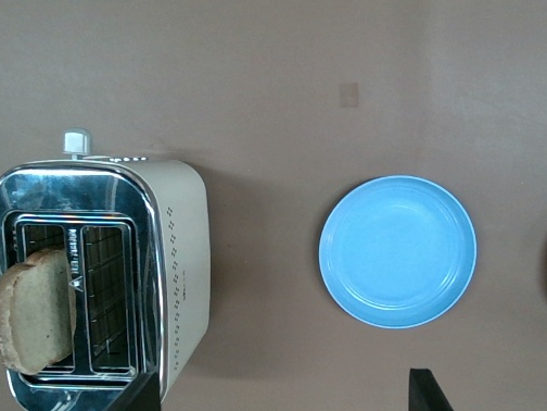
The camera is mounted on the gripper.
> what's the side-to-side gap from the fingers to the slice at [34, 300]
Give it in mm. Positive means right.
-231
> Can you confirm the blue plate at [398, 243] lies to the right of the end effector? Return a boolean.
True
> How far the fingers are from the toaster at [128, 219]? Give it in mm.
256
> How far ahead of your fingertips is the blue plate at [398, 243], counting only the way the gripper faces? Give it in mm.
380
> From the tips of the fingers, how far forward along the approach axis is the slice at [34, 300]? Give it in mm.
193
